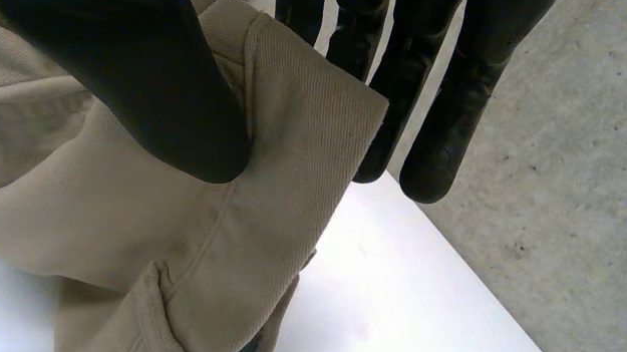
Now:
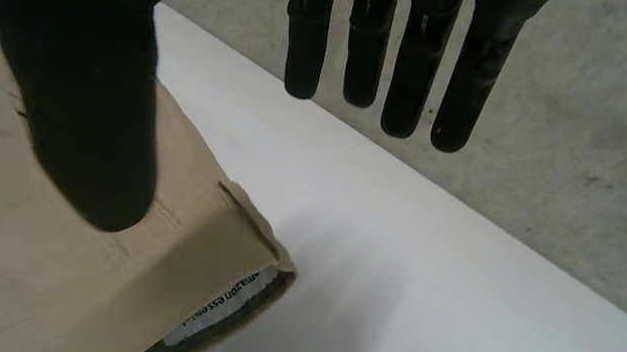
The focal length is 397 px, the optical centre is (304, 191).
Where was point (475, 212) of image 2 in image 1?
[540, 351]
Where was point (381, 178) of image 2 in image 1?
[464, 297]
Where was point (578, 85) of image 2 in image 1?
out of view
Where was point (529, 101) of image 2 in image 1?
[619, 272]
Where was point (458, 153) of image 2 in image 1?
[538, 293]
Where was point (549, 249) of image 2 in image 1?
out of view
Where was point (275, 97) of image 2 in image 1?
[387, 195]
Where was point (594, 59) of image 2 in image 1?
out of view
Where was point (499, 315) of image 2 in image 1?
out of view
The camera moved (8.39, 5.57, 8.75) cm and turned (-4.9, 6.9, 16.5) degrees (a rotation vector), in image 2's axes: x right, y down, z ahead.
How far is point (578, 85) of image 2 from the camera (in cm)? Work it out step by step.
Match in image 1: out of view, so can't triangulate
Estimated depth ~ 43.9 cm
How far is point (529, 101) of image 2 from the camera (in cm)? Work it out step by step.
Match in image 1: (619, 272)
Lens distortion: small
Without the rotation = (619, 272) rotated by (4.9, -6.9, -16.5) degrees = (551, 155)
Disparity in y = 155 - 101 = 54 px
Pixels from centre = 155 - 191 = -36 px
Depth = (focal length * move down - pixels from centre * move ahead) / disparity = (397 * 5.57 - (-36) * 8.75) / 54 = (2211.29 - (-315)) / 54 = 2526.29 / 54 = 46.8 cm
